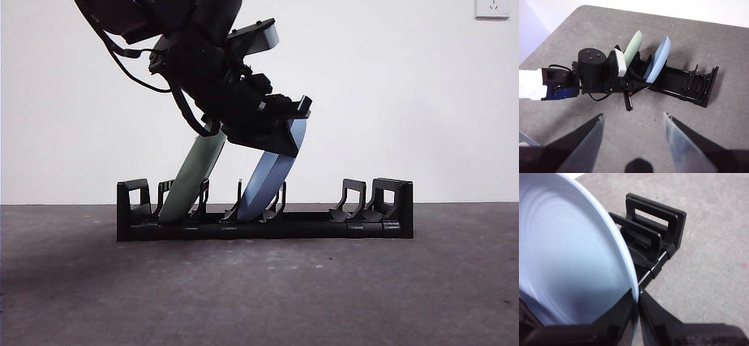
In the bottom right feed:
> need distance point 632,290 to the blue plate near 569,256
[centimetres]
~7.6 cm
> Need to know the nearer one: point 632,290 or the blue plate near 569,256.
point 632,290
> Estimate the true distance between point 637,259 and point 628,335. [centimetres]
~18.7 cm
> Point 687,286 from point 690,179, distance in centimetres?
~35.8 cm
> Depth of point 637,259 from the viewer in centimetres?
~28.0 cm
> Of point 734,249 and point 687,286, which is a longer way from the camera?
point 734,249
> Which is the closer of the two, point 653,331 or point 690,179?
point 653,331
> At what distance from the camera does point 628,335 appear in centimetres?
~10.0 cm
